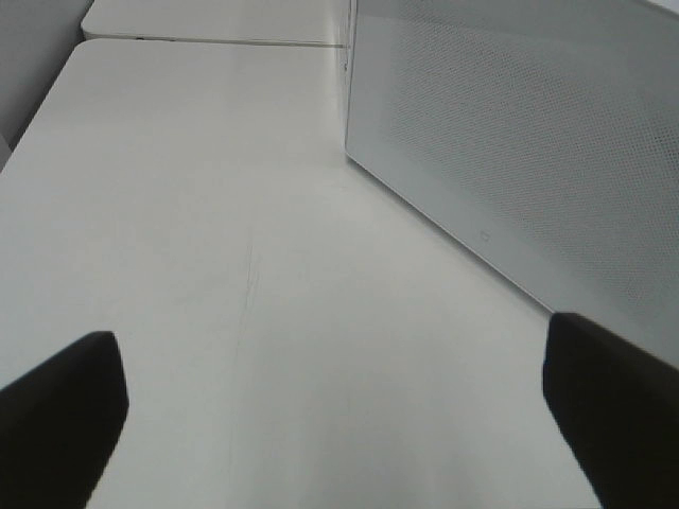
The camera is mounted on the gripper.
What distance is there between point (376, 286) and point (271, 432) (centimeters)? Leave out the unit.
14.4
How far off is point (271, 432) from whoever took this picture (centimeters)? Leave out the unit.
35.5
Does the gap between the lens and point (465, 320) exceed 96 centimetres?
Nope.
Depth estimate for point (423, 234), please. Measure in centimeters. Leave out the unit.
48.1
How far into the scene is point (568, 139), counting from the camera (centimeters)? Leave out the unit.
34.2
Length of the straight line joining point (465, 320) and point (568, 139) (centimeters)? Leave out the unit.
15.9
